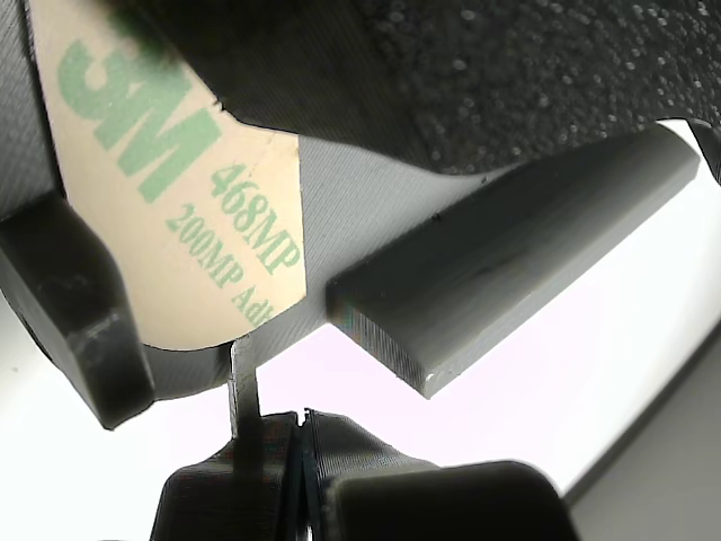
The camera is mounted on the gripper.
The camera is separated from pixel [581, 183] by 138 millimetres.
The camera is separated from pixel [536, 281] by 121 millimetres.
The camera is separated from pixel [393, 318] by 112 millimetres.
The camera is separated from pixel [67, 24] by 62 millimetres.
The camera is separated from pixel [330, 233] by 110 millimetres.
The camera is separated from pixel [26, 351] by 139 millimetres.
